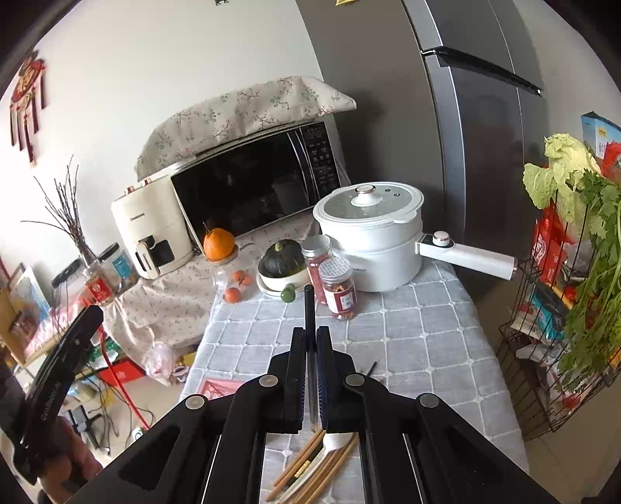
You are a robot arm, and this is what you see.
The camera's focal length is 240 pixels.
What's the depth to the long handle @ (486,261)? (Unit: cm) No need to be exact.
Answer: 34
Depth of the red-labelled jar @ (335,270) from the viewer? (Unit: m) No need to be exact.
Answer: 0.42
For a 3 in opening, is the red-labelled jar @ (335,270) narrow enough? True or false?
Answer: true
